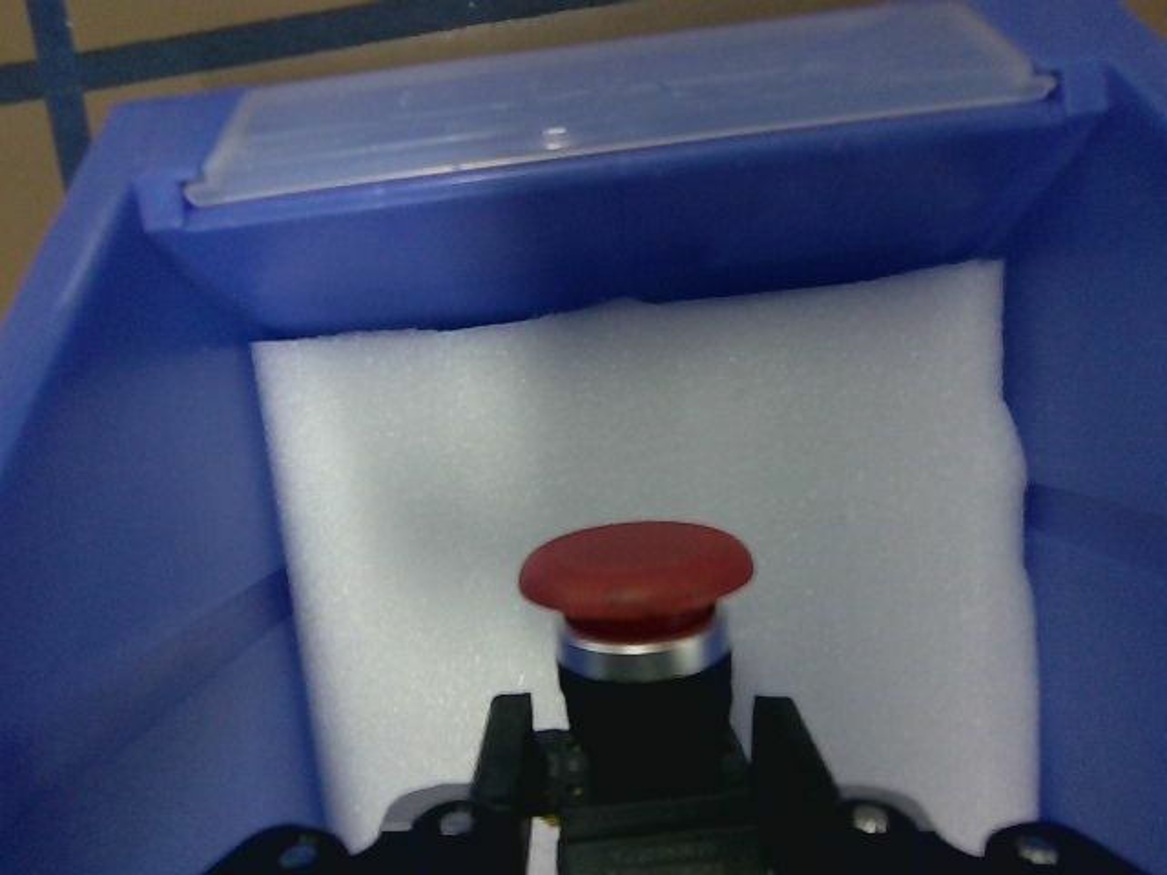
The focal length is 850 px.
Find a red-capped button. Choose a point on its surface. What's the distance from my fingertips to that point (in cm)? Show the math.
Where the fingertips would meet: at (653, 744), depth ≈ 16.0 cm
Red-capped button: at (626, 582), depth ≈ 13.7 cm
Forward = object depth − fingertip depth = 13.7 − 16.0 = -2.3 cm
Right of the fingertips ≈ -0.6 cm
Down from the fingertips ≈ -3.5 cm
Total distance = √(forward² + right² + down²) = √((-2.3)² + (-0.6)² + (-3.5)²) = 4.2 cm
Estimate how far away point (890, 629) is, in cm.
20.1
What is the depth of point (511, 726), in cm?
13.9
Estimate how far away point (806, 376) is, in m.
0.20
